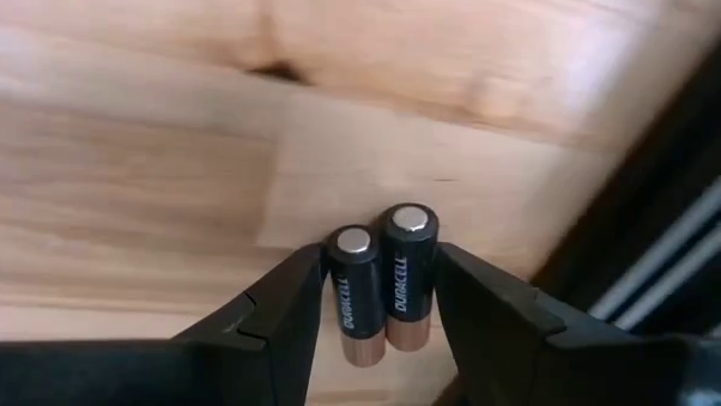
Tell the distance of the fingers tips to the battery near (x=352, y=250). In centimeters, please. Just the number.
1.5
